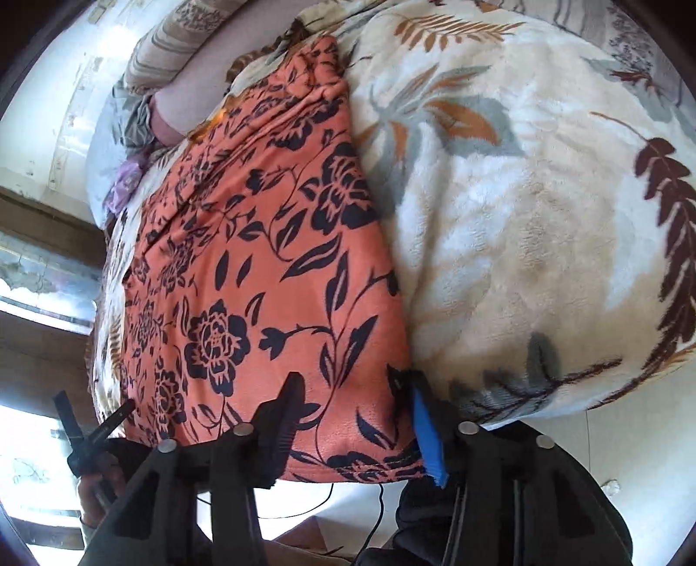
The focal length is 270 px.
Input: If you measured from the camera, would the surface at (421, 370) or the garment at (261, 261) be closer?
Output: the surface at (421, 370)
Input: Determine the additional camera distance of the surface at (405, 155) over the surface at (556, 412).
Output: approximately 0.059 m
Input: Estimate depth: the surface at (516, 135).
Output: approximately 0.115 m
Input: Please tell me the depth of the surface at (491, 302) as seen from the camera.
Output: approximately 0.115 m
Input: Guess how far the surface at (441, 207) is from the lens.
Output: approximately 0.136 m
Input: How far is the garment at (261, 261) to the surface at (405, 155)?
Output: approximately 0.129 m
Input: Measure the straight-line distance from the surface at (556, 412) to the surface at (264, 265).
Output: approximately 0.210 m
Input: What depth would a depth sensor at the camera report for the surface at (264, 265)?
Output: approximately 0.192 m
